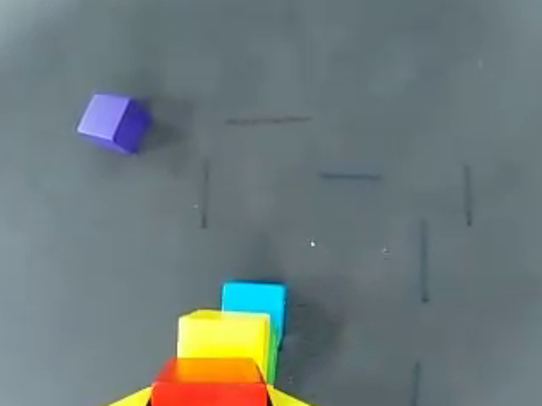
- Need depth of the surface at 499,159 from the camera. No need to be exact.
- 21 cm
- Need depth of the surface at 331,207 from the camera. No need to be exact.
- 21 cm
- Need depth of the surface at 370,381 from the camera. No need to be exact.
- 19 cm
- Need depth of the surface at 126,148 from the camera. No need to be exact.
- 22 cm
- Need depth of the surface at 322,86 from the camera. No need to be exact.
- 23 cm
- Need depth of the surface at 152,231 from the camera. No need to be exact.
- 22 cm
